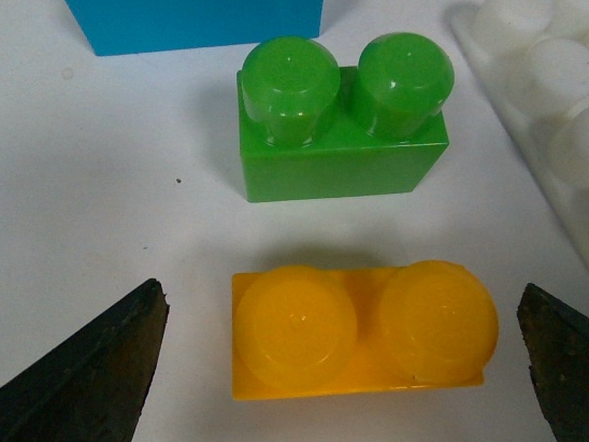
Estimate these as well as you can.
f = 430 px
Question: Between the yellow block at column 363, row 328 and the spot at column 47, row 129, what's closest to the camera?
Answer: yellow block at column 363, row 328

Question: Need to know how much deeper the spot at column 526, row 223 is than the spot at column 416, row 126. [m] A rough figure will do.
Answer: 0.04

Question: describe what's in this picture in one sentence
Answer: A yellow-orange and a green toy block, each with two round studs, sit on a pale surface with part of a blue block at the top, a white studded piece at the right, and dark gripper fingers at the lower left and right.

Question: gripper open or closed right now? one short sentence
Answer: The gripper is open.

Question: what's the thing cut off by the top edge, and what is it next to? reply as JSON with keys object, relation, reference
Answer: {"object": "blue block", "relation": "next to", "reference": "green block"}

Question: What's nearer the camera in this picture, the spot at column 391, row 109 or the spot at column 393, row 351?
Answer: spot at column 393, row 351

